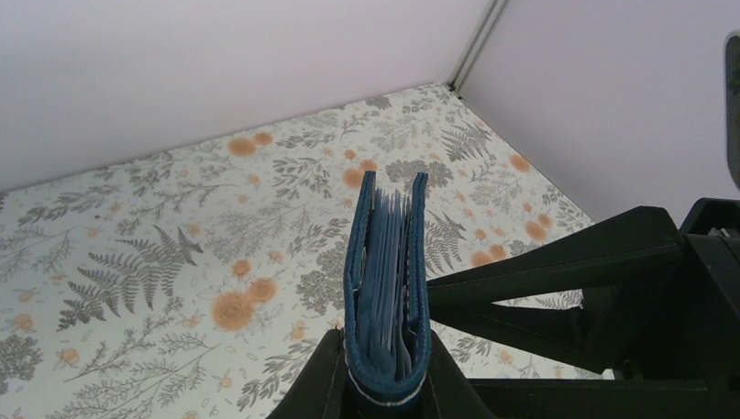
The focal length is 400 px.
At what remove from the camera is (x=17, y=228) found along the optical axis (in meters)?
0.44

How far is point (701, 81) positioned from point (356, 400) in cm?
80.2

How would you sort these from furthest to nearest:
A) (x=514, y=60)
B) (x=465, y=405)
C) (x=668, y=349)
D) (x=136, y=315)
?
(x=514, y=60) > (x=136, y=315) > (x=668, y=349) > (x=465, y=405)

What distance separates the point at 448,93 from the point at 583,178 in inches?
13.31

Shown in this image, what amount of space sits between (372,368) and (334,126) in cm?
65.7

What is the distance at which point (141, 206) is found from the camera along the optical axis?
500 millimetres

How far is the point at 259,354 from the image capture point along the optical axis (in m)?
0.43

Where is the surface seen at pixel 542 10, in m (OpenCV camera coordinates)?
(0.333, -0.384, 0.753)

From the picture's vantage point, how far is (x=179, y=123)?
0.55 m

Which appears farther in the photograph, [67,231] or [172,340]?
[67,231]

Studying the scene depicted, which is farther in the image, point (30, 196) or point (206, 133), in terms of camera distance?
point (206, 133)

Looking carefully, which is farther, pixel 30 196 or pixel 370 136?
pixel 370 136

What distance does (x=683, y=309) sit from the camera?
0.11m

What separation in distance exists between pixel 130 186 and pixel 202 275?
0.529 feet

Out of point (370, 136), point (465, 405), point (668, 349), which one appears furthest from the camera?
point (370, 136)

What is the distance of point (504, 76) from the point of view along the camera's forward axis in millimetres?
857

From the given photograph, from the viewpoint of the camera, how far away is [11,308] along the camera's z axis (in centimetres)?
39.2

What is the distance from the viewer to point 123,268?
0.45 m

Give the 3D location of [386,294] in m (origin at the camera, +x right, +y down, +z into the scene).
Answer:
(0.003, 0.017, 0.078)

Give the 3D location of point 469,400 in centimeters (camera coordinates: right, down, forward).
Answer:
(1.6, 3.0, 6.2)

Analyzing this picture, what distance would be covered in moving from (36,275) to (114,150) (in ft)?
0.58

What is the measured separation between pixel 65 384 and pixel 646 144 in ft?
2.94

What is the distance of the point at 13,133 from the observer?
16.76 inches
